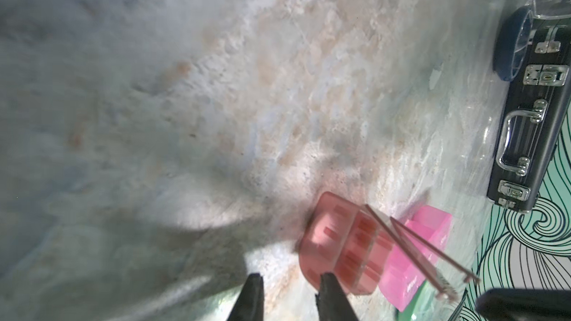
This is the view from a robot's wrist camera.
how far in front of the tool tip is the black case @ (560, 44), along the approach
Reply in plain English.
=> The approach-axis offset between the TCP and the black case @ (560, 44) is 10.5 in.
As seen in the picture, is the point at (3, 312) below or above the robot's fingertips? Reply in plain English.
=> In the picture, the point at (3, 312) is below the robot's fingertips.
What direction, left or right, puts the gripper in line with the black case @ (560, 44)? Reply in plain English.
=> To reach the black case @ (560, 44), the hand has to go right.
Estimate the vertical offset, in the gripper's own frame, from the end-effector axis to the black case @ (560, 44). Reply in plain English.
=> The gripper's vertical error to the black case @ (560, 44), expressed in its own frame, is 2.1 in up.
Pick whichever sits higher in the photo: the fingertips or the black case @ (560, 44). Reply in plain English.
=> In the photo, the black case @ (560, 44) appears higher than the fingertips.
